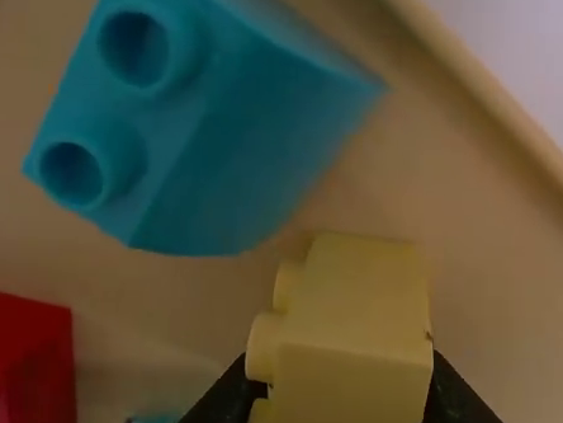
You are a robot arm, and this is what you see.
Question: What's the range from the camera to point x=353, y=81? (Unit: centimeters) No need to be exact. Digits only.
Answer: 7

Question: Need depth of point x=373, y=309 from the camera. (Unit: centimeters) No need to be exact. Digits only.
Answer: 7

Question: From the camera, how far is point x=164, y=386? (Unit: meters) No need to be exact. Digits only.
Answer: 0.11

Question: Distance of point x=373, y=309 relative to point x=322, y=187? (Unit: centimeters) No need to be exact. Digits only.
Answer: 3

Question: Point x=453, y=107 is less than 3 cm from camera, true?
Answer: nope

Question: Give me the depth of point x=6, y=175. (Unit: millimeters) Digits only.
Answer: 101

